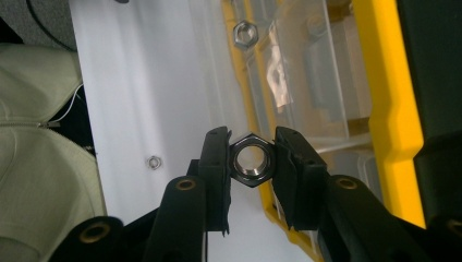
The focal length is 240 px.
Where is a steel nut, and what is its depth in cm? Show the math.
Location: (252, 177)
Edges: (252, 133), (252, 187)
Size in the image = 187 - 133 = 54 px
Physical size ≈ 2.4 cm
Depth = focal length * physical size / size in the image = 240 * 2.4 / 54 = 10.7 cm
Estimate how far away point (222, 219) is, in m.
0.081
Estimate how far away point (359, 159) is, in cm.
16.2
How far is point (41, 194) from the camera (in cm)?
35.3
